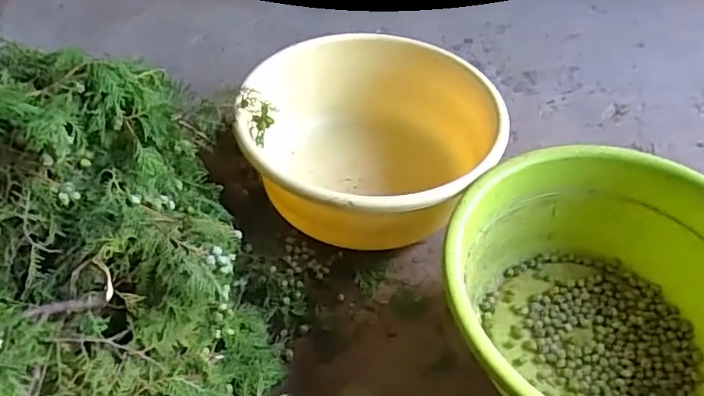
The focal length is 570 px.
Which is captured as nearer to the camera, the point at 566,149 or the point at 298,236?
the point at 566,149

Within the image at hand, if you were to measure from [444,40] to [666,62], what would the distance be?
0.49 m

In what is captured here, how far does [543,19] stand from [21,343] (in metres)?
1.30

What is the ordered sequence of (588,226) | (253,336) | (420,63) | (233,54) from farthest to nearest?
(233,54), (420,63), (588,226), (253,336)

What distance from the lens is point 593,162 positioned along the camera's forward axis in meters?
0.83

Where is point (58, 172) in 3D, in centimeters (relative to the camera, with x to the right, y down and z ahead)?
(-32.8, -2.9, 63.3)

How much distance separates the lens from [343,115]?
105.2 cm

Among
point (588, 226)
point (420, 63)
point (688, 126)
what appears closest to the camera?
point (588, 226)

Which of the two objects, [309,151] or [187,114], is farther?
[309,151]

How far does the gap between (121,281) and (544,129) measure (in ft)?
2.76

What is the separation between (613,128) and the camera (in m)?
1.14

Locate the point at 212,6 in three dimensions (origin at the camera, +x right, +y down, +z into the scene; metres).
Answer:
(-0.341, -0.470, 1.394)

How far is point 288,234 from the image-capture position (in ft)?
3.16

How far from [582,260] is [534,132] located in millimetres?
308

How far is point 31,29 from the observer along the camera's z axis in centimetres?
132.6

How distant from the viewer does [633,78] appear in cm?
123.0

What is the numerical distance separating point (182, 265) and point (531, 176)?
1.631 feet

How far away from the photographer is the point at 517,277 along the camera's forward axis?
903 millimetres

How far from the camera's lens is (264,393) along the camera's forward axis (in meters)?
0.74

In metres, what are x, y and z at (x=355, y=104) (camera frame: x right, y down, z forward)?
(0.006, -0.172, 1.046)

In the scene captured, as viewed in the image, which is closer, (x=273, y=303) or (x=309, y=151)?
(x=273, y=303)

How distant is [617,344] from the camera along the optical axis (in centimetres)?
82.0

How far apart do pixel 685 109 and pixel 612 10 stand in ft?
1.21
